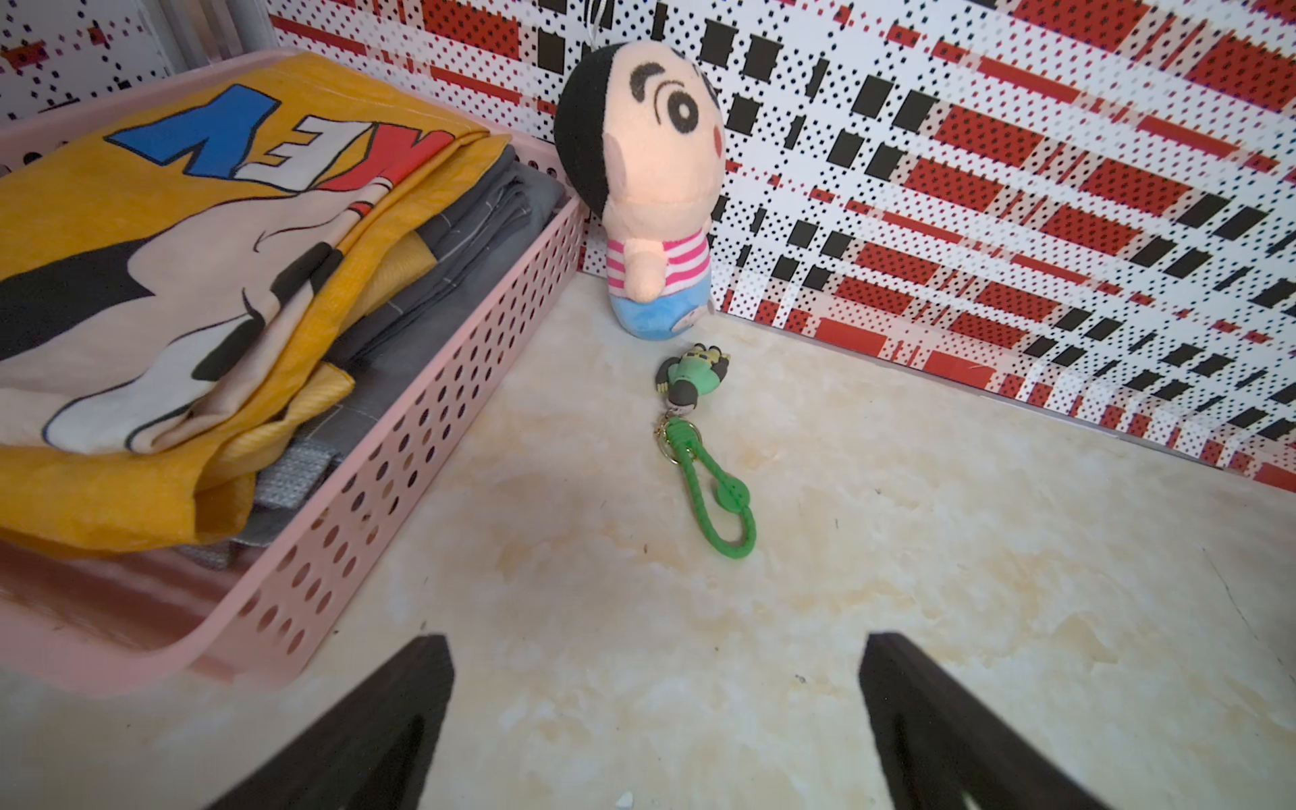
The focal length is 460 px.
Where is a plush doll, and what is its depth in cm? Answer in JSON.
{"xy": [636, 122], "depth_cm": 24.2}
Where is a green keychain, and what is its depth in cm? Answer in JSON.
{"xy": [690, 375], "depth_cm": 31.9}
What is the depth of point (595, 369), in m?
0.331
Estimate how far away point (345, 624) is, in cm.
20.4
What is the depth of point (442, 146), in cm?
27.3
